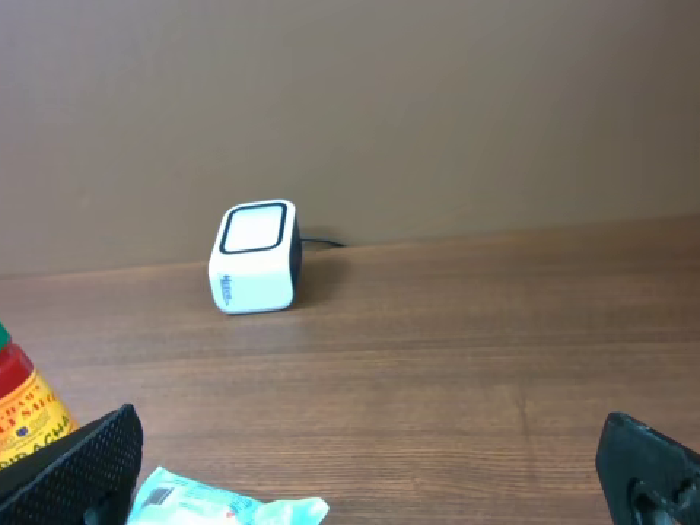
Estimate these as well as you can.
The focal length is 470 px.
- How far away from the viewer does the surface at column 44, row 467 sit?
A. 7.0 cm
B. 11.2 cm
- A
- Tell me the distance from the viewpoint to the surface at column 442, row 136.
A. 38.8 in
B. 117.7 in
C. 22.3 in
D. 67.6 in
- C
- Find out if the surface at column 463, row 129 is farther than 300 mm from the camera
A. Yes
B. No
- A
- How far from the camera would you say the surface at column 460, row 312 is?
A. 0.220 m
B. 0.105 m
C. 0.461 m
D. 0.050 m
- C
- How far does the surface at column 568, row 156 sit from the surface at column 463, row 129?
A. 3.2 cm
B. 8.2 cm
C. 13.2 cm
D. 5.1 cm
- C
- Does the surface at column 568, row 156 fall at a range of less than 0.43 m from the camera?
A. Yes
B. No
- B
